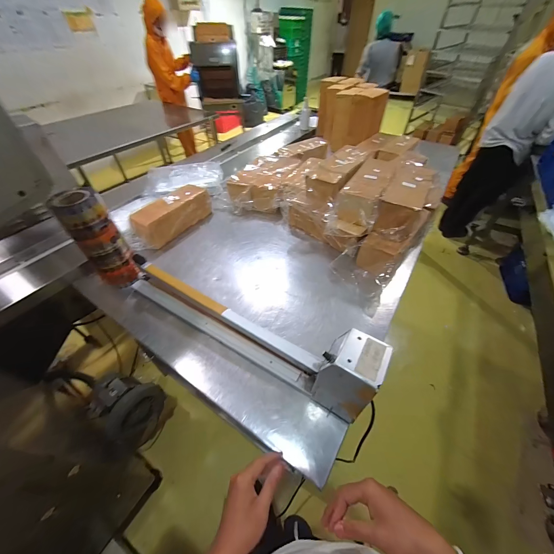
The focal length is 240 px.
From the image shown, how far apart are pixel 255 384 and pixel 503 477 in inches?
50.06

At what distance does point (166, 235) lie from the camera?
3.267ft

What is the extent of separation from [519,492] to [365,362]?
1.36 meters

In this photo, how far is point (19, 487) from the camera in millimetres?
535

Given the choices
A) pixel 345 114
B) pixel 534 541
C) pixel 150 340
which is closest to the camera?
pixel 150 340

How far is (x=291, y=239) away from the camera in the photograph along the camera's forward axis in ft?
3.48

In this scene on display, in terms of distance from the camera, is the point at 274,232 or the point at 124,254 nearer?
the point at 124,254

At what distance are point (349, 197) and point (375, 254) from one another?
0.735ft

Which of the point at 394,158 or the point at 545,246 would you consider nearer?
the point at 545,246

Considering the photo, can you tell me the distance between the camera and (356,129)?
1595mm

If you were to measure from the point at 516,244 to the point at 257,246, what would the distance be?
2.18m

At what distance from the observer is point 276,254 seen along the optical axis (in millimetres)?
1012

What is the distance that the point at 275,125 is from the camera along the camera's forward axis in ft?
6.62

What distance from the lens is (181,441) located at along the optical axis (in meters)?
1.31

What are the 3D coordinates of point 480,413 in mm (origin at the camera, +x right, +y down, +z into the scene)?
(1037, 694, 1242)

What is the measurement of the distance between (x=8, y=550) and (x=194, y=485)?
2.944ft

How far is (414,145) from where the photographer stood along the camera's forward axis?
149.5 centimetres

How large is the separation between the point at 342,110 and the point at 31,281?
78.40 inches

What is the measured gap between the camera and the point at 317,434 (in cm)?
56.5

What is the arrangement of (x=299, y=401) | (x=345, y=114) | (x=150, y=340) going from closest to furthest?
(x=299, y=401)
(x=150, y=340)
(x=345, y=114)

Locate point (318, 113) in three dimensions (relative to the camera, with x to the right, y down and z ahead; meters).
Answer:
(0.319, -1.246, 1.860)

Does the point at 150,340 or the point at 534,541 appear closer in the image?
the point at 150,340

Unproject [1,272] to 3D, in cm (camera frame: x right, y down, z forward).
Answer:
(-105.0, -1.8, 92.9)
